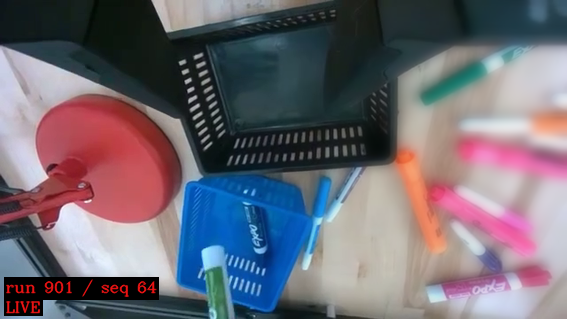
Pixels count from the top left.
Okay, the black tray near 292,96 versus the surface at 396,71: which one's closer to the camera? surface at 396,71
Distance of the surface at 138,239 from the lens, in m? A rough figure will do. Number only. 0.38
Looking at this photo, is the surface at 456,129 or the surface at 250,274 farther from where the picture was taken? surface at 250,274
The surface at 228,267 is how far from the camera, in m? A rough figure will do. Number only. 0.34
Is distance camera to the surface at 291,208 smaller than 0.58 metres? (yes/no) Yes.
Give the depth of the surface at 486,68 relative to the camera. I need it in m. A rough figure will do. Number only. 0.21
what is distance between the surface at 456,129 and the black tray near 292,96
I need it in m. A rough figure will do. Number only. 0.14
